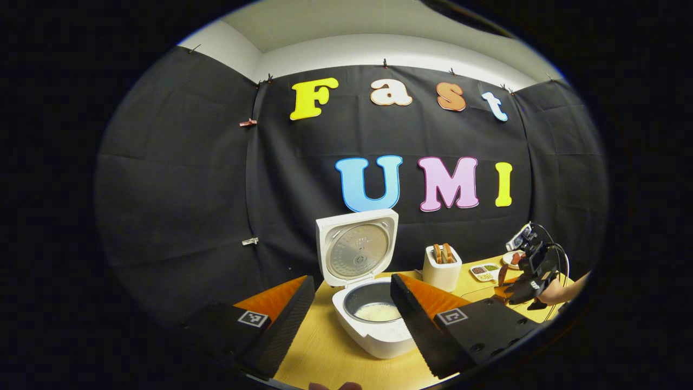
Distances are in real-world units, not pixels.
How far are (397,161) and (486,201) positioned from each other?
567 millimetres

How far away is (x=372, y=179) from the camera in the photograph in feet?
2.675

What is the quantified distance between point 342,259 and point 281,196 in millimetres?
568

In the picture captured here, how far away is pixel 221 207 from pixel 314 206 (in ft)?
1.532

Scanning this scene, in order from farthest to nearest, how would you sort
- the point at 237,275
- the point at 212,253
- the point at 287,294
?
1. the point at 237,275
2. the point at 212,253
3. the point at 287,294

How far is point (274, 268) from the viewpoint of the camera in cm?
87.0

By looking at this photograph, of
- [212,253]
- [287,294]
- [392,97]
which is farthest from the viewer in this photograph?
[392,97]

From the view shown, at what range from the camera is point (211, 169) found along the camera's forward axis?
1.985 ft

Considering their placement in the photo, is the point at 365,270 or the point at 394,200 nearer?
the point at 365,270

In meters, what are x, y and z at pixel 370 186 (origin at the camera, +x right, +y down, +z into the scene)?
(0.108, -0.061, 0.818)

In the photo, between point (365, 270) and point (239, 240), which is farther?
point (239, 240)

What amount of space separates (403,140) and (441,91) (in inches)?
19.09

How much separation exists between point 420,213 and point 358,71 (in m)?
0.999

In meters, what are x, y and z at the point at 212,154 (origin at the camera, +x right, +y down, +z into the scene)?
(-0.627, -0.227, 0.600)

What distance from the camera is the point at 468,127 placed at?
724mm

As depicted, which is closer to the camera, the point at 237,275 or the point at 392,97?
the point at 237,275

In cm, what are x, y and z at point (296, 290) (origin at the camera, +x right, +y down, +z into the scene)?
(-3.9, 8.1, 11.2)

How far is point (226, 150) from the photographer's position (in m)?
0.687

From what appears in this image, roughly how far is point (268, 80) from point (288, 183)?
861 mm

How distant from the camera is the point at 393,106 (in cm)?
78.5

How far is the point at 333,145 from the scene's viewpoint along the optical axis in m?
0.824

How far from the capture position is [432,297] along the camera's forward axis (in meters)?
0.090

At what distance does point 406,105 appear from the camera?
776mm
